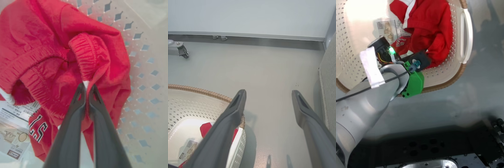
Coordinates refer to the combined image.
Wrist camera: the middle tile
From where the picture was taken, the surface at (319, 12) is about 44.1cm away.
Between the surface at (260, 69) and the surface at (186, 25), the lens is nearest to the surface at (260, 69).
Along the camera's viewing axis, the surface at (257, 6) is 49.6cm out.
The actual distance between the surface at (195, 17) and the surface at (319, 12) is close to 59.9cm.
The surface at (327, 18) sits 44.8cm from the camera.
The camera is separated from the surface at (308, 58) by 53.9cm.
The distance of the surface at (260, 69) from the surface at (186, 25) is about 50.5cm.
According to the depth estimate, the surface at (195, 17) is 61.7cm from the camera.
